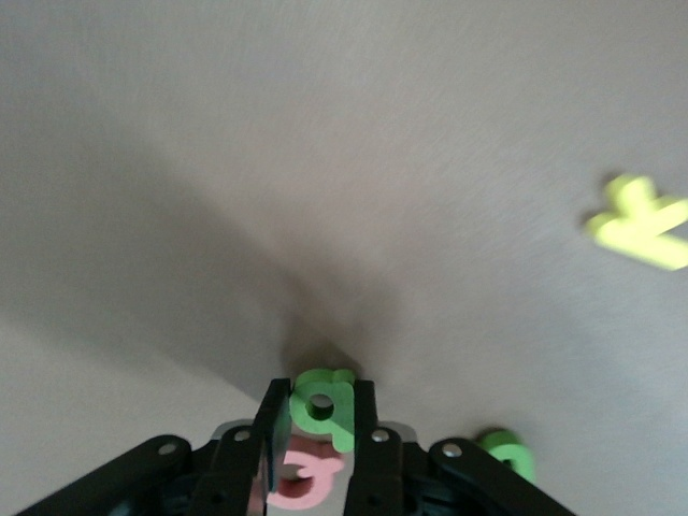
the small flat green foam letter near (325, 406) depth (from camera) (cm): 16
the point at (611, 495) distance to camera (cm): 18
the flat pink letter near (303, 475) observed depth (cm): 17
depth reading for the point at (306, 272) (cm): 15
